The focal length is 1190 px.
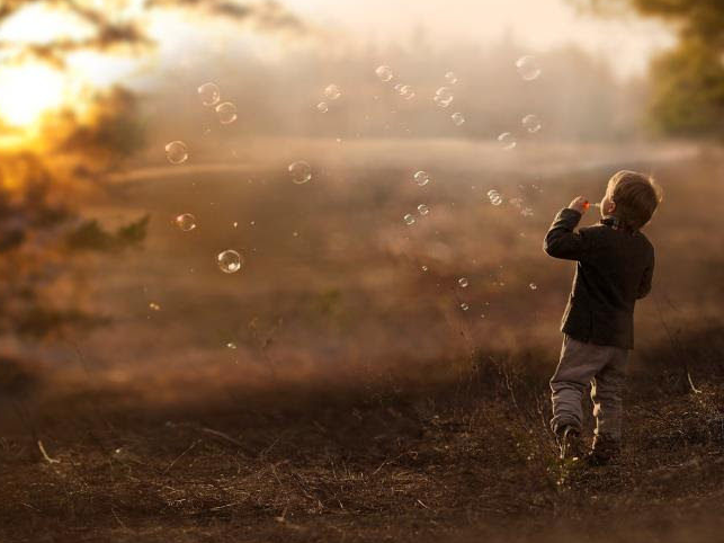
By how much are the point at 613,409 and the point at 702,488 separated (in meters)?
1.13

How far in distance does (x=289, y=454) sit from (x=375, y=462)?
728 millimetres

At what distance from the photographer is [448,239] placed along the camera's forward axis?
25033 millimetres

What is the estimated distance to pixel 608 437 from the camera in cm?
738

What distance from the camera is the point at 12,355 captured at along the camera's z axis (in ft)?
65.6

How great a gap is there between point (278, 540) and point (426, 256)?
1375 cm

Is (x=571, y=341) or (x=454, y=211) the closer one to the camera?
(x=571, y=341)

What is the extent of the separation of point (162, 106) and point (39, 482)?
422 inches

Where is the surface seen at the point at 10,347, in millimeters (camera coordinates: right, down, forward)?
(-6484, 1404, 22169)

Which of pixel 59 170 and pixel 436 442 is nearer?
pixel 436 442

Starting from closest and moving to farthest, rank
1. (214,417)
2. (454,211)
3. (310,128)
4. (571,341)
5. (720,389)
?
(571,341) → (720,389) → (214,417) → (310,128) → (454,211)

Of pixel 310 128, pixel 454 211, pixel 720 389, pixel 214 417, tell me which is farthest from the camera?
pixel 454 211

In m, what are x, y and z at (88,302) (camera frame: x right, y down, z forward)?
(-4.54, 0.51, 19.87)

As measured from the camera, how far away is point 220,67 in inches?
712

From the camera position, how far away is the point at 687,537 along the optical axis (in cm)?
425

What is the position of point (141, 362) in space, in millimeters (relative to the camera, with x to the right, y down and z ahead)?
(-3728, 1532, 20221)

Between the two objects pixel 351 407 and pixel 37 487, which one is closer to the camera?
pixel 37 487

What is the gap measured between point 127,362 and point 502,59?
8329 mm

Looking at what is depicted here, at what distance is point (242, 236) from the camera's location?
2276cm

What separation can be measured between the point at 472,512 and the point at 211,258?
16726 mm

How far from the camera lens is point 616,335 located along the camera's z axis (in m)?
7.27

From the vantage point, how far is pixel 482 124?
12.7 metres

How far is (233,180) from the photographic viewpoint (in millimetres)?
20504
